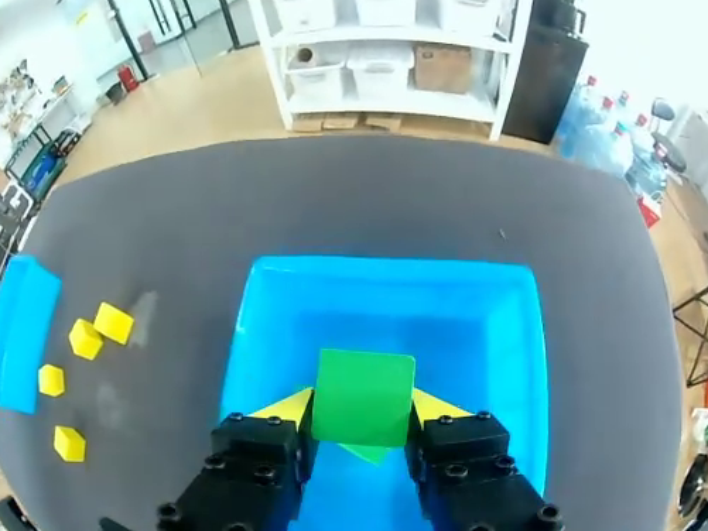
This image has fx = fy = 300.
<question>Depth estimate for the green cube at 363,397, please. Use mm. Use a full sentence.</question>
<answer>Looking through the camera, the green cube at 363,397 is about 98 mm away.</answer>
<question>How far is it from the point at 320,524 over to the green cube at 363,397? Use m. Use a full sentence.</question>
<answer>distance from the point at 320,524 to the green cube at 363,397 is roughly 0.146 m</answer>
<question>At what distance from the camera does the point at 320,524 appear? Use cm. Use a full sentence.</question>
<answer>The range from the camera to the point at 320,524 is 14.9 cm.</answer>
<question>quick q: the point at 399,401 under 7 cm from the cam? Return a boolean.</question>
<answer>false</answer>
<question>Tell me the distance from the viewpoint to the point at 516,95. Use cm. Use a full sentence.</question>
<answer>From the viewpoint of this photo, the point at 516,95 is 110.7 cm away.</answer>
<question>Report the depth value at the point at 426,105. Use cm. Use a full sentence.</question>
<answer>Measured from the camera, the point at 426,105 is 124.8 cm away.</answer>
